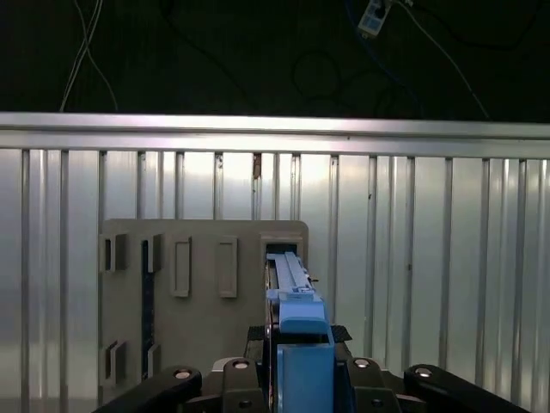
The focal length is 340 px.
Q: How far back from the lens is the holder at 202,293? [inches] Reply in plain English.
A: From where the picture was taken, the holder at 202,293 is about 14 inches away.
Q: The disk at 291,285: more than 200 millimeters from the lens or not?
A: Nope
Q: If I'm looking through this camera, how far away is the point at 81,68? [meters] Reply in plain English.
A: Relative to the camera, the point at 81,68 sits at a depth of 1.17 meters.
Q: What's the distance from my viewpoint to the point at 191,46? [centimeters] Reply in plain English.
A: The range from the camera to the point at 191,46 is 117 centimeters.
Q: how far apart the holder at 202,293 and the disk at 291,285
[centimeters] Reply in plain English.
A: The actual distance between the holder at 202,293 and the disk at 291,285 is close to 20 centimeters.
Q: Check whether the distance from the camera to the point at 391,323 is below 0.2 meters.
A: Nope
